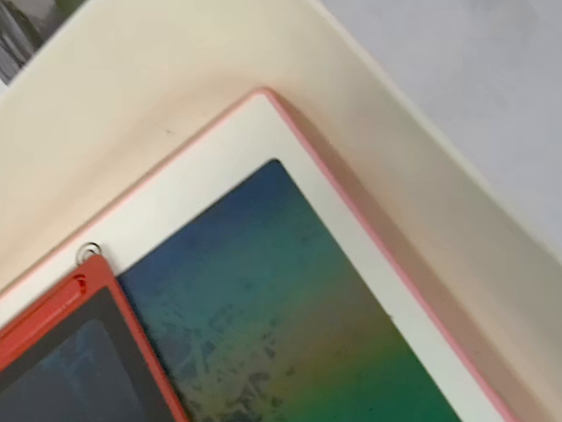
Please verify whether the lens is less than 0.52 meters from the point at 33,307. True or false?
true
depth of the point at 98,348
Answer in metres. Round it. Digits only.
0.21
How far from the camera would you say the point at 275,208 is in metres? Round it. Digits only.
0.22
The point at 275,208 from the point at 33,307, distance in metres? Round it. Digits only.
0.11
